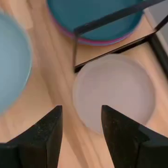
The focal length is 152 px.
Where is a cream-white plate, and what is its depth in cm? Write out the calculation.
Position in the image: (114, 91)
Opposite edges: (72, 100), (152, 84)
Span in pixels = sqrt((152 - 72)^2 + (100 - 84)^2) = 82 px
True span ≈ 19.1 cm
Depth = focal length * true span / span in pixels = 152 * 19.1 / 82 = 35.4 cm
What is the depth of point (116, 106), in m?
0.348
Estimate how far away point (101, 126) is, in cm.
34.2
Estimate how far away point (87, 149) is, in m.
0.335
